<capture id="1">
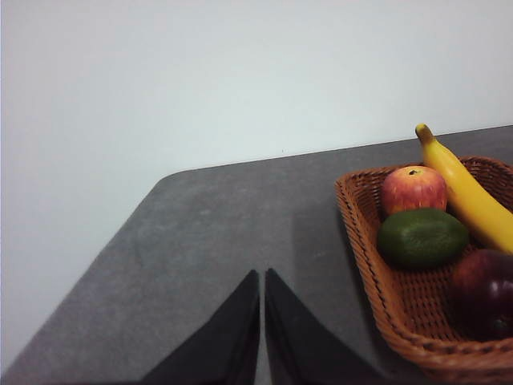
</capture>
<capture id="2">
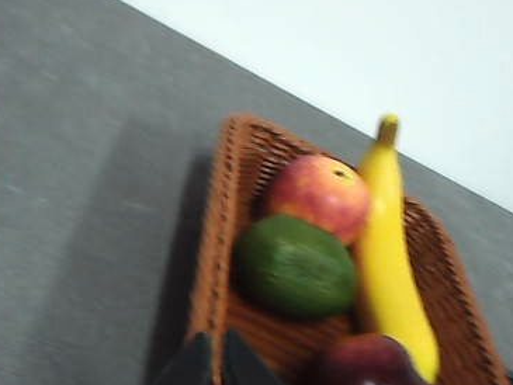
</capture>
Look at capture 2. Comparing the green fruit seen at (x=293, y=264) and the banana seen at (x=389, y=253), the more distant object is the banana.
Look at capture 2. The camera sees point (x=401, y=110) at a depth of 781 mm.
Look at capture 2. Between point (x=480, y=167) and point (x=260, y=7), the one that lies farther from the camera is point (x=480, y=167).
